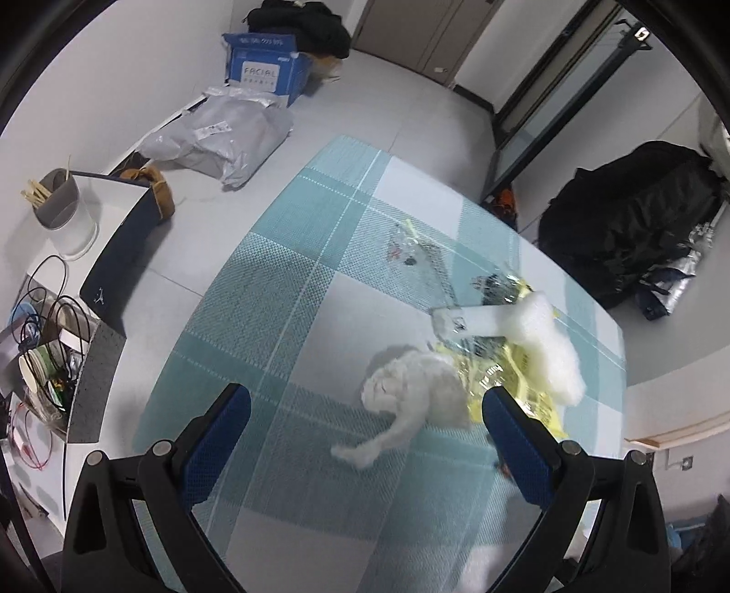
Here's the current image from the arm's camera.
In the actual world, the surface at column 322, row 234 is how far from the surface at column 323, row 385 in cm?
9.0
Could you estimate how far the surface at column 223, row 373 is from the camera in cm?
12.1
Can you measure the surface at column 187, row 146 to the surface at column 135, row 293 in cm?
37.4
